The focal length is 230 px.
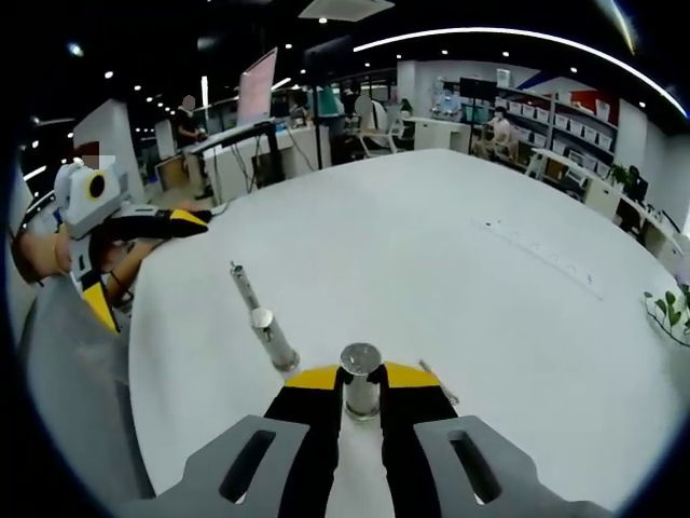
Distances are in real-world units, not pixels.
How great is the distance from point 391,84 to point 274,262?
21.391 feet

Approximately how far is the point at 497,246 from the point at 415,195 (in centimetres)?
21.2

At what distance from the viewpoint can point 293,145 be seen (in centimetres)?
178.9

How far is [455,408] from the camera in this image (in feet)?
0.468

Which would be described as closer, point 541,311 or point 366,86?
point 541,311

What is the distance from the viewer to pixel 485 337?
191 millimetres

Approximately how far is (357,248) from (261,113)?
55.9 centimetres

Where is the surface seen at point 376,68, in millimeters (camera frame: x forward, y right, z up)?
(4220, 538, 4978)

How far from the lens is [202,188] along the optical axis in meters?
2.785

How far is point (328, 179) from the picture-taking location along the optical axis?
1.828 ft

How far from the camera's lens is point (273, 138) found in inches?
28.40

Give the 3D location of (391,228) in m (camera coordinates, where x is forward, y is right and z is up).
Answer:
(0.353, 0.057, 0.056)

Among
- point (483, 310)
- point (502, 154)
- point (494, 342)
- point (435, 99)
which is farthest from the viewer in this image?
point (435, 99)

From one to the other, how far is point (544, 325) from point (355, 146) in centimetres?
231.6

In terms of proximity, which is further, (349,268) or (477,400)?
(349,268)

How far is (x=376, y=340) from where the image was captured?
0.660 feet

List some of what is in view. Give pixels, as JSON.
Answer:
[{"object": "thin cotter pin", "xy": [449, 393]}]

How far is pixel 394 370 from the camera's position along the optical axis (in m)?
0.100
